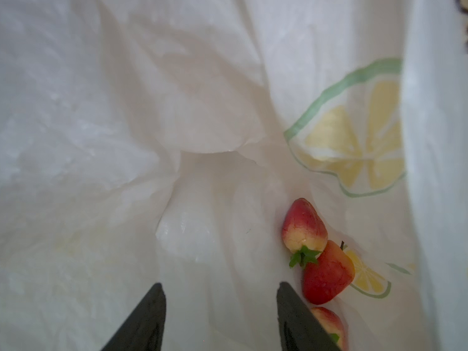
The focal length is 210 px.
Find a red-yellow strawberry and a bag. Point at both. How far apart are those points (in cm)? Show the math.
Red-yellow strawberry: at (303, 226), depth ≈ 26.0 cm
Bag: at (78, 123), depth ≈ 19.6 cm
Offset in the image plane ≈ 25.9 cm
Depth offset = 26.0 - 19.6 = 6.4 cm
Straight-line distance = √(offset in the image plane² + depth offset²) = √(25.9² + 6.4²) = 26.7 cm
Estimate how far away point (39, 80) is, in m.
0.19
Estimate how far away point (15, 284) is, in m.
0.14
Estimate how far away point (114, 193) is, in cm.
19.4
